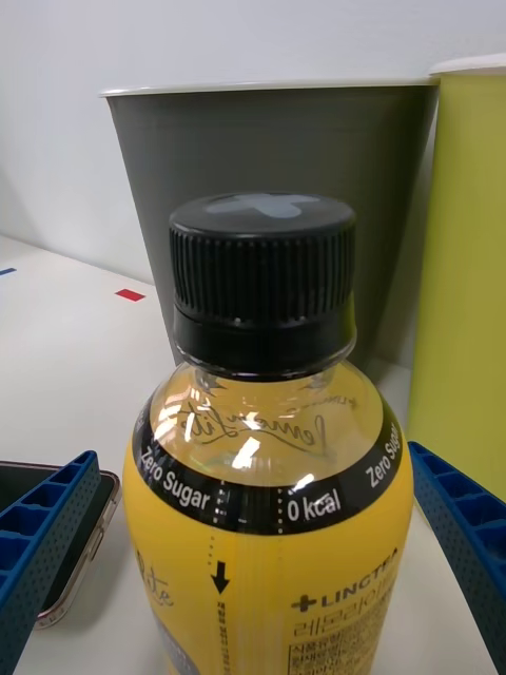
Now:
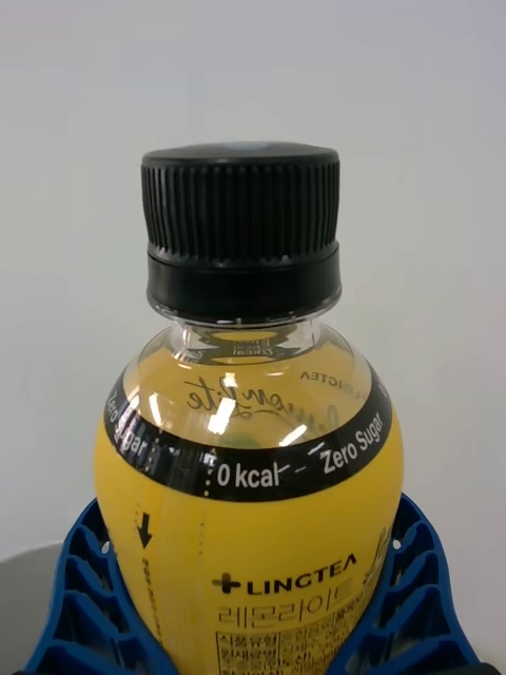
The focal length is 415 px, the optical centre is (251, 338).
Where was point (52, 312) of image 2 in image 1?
out of view
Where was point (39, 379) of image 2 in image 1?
out of view
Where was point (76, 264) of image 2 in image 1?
out of view
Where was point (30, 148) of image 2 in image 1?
out of view
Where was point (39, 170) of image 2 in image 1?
out of view
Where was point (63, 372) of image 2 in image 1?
out of view
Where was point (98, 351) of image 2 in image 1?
out of view
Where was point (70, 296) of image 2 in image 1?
out of view
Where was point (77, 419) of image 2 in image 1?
out of view
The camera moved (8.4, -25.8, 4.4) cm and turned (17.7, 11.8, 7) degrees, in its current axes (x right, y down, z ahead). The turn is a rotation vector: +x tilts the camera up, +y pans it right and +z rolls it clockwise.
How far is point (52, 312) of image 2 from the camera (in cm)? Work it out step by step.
Match in image 1: out of view, so can't triangulate
Estimated depth ≈ 30.6 cm
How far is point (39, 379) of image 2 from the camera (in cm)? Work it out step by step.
Match in image 1: out of view, so can't triangulate
Estimated depth ≈ 32.5 cm
